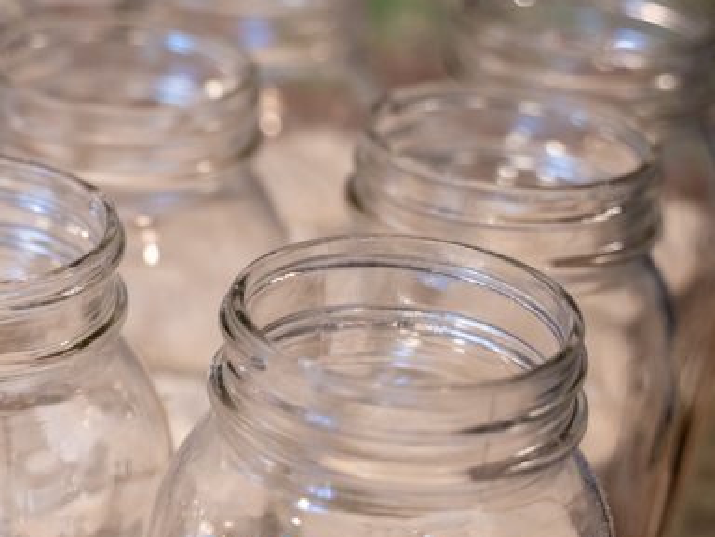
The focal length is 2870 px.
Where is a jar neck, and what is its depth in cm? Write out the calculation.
Position in the image: (399, 362)
Endpoints: (224, 347), (583, 381)
Apparent size = sqrt((583 - 224)^2 + (381 - 347)^2) = 361 px
Actual size: about 7.0 cm
Distance = focal length * actual size / apparent size = 2870 * 7.0 / 361 = 55.7 cm
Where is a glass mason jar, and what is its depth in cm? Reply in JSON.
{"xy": [386, 534], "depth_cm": 55.2}
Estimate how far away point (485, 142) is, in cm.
65.0
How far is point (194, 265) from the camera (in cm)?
62.7
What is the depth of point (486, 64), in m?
0.696
